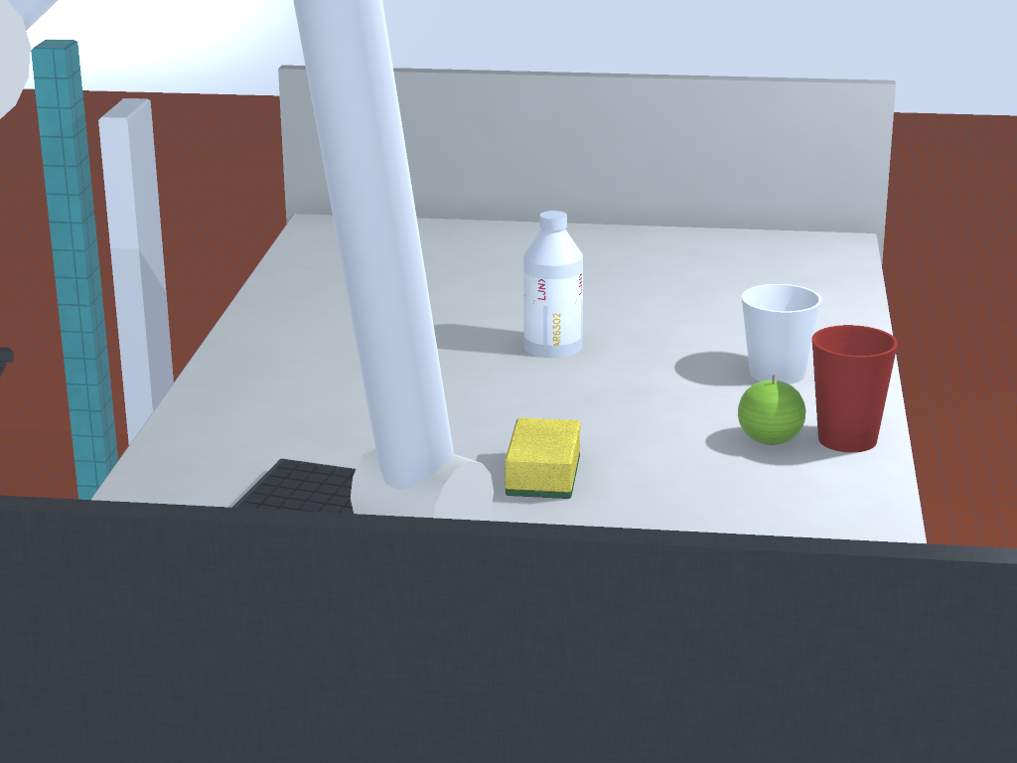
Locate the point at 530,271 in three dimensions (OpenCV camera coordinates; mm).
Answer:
(25, -121, 2105)

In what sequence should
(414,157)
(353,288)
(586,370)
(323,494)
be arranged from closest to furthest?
(353,288)
(323,494)
(586,370)
(414,157)

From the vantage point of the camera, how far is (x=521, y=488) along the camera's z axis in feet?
5.956

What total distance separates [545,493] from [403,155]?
539mm

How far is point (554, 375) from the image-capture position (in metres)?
2.089

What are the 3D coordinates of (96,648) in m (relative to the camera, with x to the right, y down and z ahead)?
(-0.271, 0.175, 1.257)

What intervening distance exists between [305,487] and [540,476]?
0.730 feet

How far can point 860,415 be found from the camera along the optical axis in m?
1.883

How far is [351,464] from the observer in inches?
74.26

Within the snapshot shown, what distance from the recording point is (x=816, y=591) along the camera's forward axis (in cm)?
117.5

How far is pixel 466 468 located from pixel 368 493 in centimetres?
8.1

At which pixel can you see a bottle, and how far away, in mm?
(553, 290), 2101 mm

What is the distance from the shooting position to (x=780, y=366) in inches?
80.65

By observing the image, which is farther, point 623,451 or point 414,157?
point 414,157

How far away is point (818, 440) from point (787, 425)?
5.8 cm

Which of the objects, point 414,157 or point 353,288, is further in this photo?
point 414,157

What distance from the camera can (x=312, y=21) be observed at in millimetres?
1289

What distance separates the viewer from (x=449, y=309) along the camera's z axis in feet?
7.453
